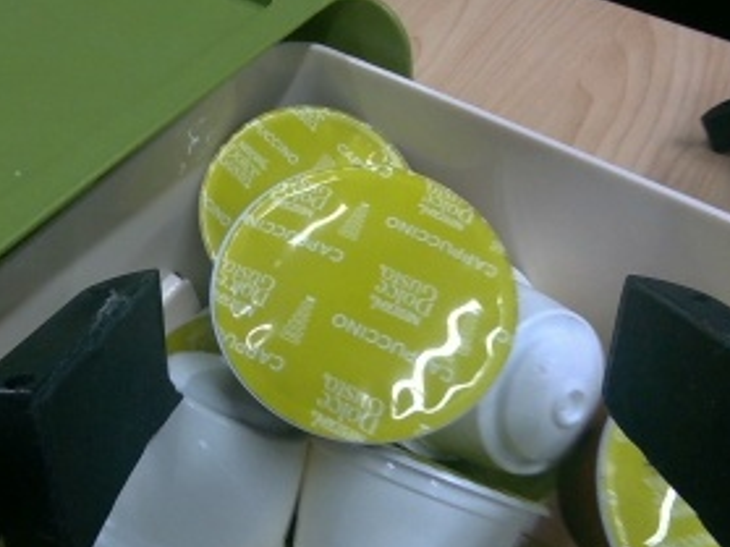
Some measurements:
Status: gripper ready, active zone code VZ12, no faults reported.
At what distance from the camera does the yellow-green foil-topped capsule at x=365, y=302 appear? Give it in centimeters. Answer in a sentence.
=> In this image, the depth of the yellow-green foil-topped capsule at x=365, y=302 is roughly 9.7 cm.
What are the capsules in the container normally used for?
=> Making coffee drinks in a machine.
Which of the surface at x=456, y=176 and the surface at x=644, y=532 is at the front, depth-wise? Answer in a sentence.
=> Between the surface at x=456, y=176 and the surface at x=644, y=532, the one that comes first in depth is the surface at x=644, y=532.
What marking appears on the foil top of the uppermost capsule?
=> The foil bears repeated pale printed text, including the word "CAPPUCCINO" and the "Dolce Gusto" logo.
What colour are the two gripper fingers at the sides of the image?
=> The two gripper fingers are black.
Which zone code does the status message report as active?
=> VZ12
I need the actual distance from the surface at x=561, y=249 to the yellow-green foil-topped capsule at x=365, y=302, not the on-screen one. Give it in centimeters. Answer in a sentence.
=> A string stretched from the surface at x=561, y=249 to the yellow-green foil-topped capsule at x=365, y=302 would measure 6.3 cm.
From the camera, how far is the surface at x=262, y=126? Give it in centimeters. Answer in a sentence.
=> In this image, the depth of the surface at x=262, y=126 is roughly 13.7 cm.
